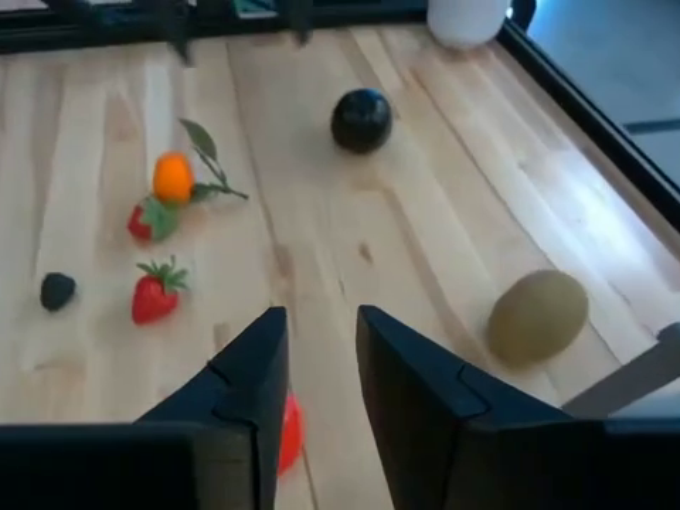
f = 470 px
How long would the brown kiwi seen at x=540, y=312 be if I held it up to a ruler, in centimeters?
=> 7.3cm
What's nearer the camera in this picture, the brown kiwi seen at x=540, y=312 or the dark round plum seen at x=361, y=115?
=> the brown kiwi
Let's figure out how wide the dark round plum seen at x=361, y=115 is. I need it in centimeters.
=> 5.5cm
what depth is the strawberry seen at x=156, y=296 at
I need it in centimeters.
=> 31.7cm
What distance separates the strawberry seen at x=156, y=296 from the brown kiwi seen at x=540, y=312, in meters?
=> 0.252m
